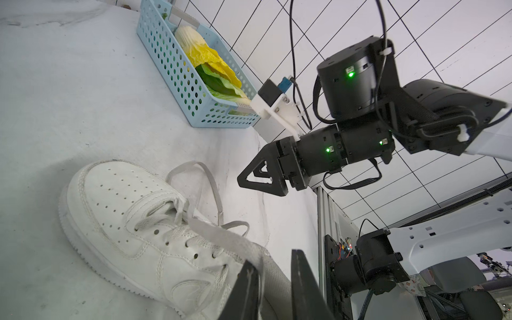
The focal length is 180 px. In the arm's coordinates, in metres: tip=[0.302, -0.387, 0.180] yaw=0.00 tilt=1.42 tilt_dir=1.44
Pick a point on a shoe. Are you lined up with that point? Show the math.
Shoe: pixel (134, 230)
Going straight down, the gripper lands at: (181, 309)
Offset right in the image ≈ -0.058 m
Offset up in the image ≈ 0.040 m
Image right, in the arm's axes = (cos(yaw), sin(yaw)) = (cos(0.00), sin(0.00)) = (1.000, 0.000)
Image up, in the arm's axes = (-sin(yaw), cos(yaw)) = (0.000, 1.000)
Move = offset right × image right + offset up × image up = -0.058 × (1.000, 0.000) + 0.040 × (0.000, 1.000) = (-0.058, 0.040) m
New position = tip + move = (0.302, -0.387) + (-0.058, 0.040) = (0.244, -0.347) m
Distance to move = √((-0.058)² + 0.040²) = 0.070 m
Lined up (within 0.02 m)? 0.070 ≥ 0.02, so no
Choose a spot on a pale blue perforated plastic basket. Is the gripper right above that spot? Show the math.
Pale blue perforated plastic basket: pixel (208, 111)
Going straight down, the gripper lands at: (181, 309)
Offset right in the image ≈ -0.051 m (measured in the arm's xy plane; from this camera angle, the point appears right of the landing spot)
Offset up in the image ≈ 0.270 m
Image right, in the arm's axes = (cos(yaw), sin(yaw)) = (cos(0.00), sin(0.00)) = (1.000, 0.000)
Image up, in the arm's axes = (-sin(yaw), cos(yaw)) = (0.000, 1.000)
Move = offset right × image right + offset up × image up = -0.051 × (1.000, 0.000) + 0.270 × (0.000, 1.000) = (-0.051, 0.270) m
New position = tip + move = (0.302, -0.387) + (-0.051, 0.270) = (0.251, -0.117) m
Distance to move = √((-0.051)² + 0.270²) = 0.275 m
Lined up (within 0.02 m)? 0.275 ≥ 0.02, so no
